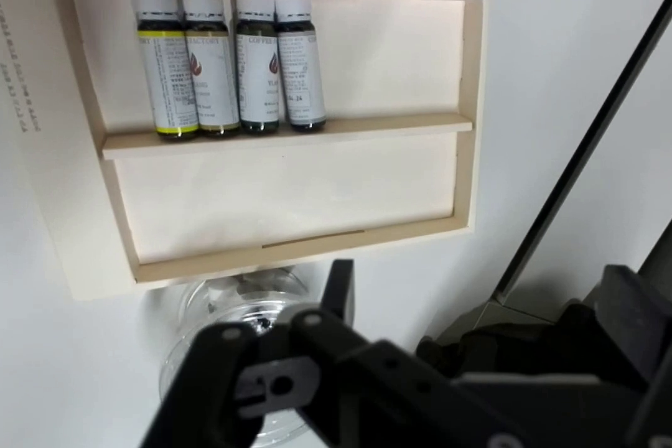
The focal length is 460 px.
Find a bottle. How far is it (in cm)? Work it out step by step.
Location: (298, 51)
Edges: (281, 67), (318, 62)
Apparent span = √((318 − 281)² + (67 − 62)²) = 37 px
Real span ≈ 2.3 cm
Distance from the camera = focal length × real span ÷ apparent span = 460 × 2.3 ÷ 37 = 28.6 cm
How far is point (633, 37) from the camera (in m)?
0.39
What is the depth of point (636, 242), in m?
0.49
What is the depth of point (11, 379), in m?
0.31
